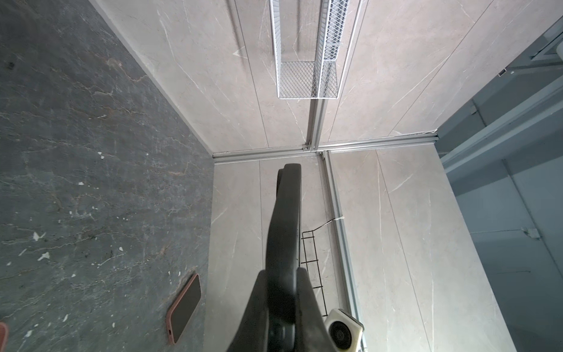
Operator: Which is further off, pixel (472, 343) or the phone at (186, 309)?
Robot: Pixel (472, 343).
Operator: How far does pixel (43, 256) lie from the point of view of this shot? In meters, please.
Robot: 0.240 m.
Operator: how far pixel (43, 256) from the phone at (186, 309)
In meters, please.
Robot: 0.365 m.
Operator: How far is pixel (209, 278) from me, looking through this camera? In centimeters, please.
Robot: 74.8 cm.
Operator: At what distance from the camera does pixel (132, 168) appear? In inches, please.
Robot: 15.1 in.
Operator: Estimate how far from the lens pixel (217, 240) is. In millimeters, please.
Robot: 792 mm.
